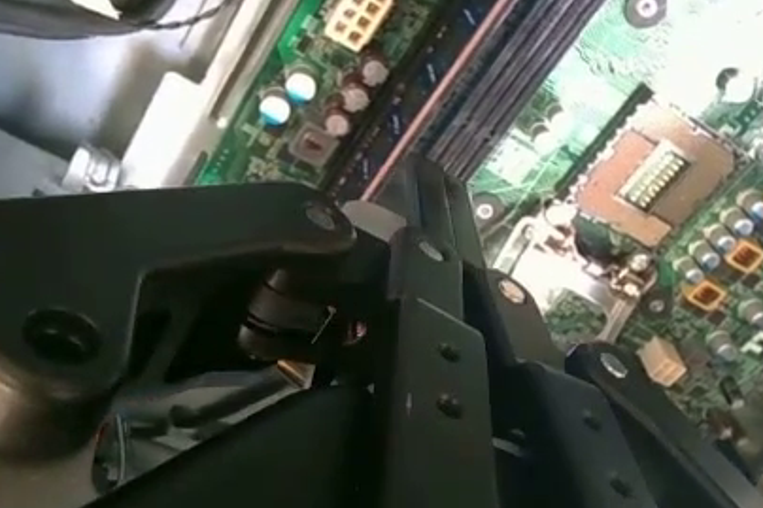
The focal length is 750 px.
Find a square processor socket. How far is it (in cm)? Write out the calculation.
Pixel: (665, 165)
Edges: (613, 227), (696, 127)
Span in the image = sqrt((696 - 613)^2 + (227 - 127)^2) = 130 px
Actual span ≈ 3.9 cm
Depth = focal length * actual span / span in the image = 750 * 3.9 / 130 = 22.5 cm
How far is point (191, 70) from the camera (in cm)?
21.8
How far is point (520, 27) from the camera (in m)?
0.20
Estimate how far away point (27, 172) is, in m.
0.21
